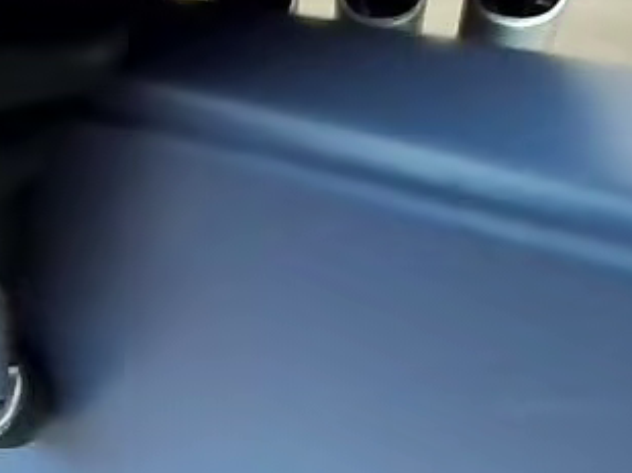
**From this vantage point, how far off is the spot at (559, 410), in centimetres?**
Around 6.4 centimetres

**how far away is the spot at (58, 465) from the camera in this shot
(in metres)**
Around 0.098 metres

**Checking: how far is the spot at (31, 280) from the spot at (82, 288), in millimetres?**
Around 9 millimetres

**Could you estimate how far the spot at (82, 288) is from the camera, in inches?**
Around 3.3 inches

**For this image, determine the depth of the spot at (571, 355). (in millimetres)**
Around 62 millimetres

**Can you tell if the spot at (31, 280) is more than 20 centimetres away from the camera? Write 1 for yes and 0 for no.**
0

